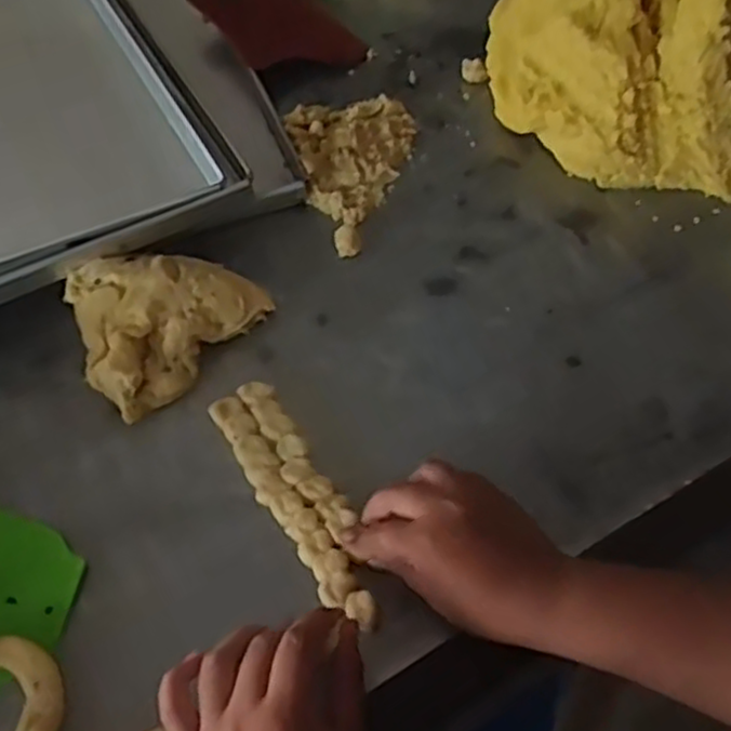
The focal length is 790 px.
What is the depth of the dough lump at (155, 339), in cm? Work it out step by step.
Opposite edges: (64, 300), (272, 300)
True size ≈ 16.2 cm
Size in pixels = 272 - 64 = 208 px
Distance from the camera = focal length * true size / size in pixels = 790 * 16.2 / 208 = 61.5 cm
